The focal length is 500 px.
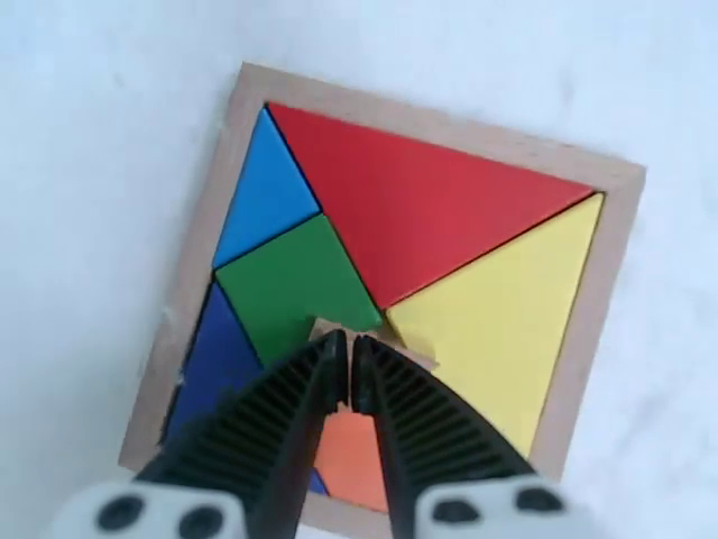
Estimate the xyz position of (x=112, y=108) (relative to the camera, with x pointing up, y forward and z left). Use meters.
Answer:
(0.049, 0.154, 0.078)

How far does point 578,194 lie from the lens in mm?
144

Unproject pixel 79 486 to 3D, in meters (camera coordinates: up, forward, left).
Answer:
(-0.065, 0.151, 0.086)

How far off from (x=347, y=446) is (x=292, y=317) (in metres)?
0.039

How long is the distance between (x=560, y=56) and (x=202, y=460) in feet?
0.479

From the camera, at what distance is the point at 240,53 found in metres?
0.155

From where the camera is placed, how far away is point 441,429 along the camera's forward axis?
0.093 meters

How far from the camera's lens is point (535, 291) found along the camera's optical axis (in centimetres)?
14.4

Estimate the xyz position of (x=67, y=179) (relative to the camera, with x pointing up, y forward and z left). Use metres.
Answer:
(0.027, 0.154, 0.091)

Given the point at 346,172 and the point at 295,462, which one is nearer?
the point at 295,462

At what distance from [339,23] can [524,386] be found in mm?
121

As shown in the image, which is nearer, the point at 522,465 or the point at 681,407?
the point at 522,465

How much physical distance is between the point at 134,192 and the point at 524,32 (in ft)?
0.419

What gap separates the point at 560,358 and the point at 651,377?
31 millimetres

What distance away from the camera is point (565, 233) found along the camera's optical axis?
5.67 inches

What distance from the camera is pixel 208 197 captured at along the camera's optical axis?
0.486ft

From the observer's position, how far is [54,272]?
15.3cm

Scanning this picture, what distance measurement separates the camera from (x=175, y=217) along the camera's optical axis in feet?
0.503

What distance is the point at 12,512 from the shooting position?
151 millimetres

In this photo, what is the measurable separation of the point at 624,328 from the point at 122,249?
15.2 cm

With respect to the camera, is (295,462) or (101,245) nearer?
(295,462)
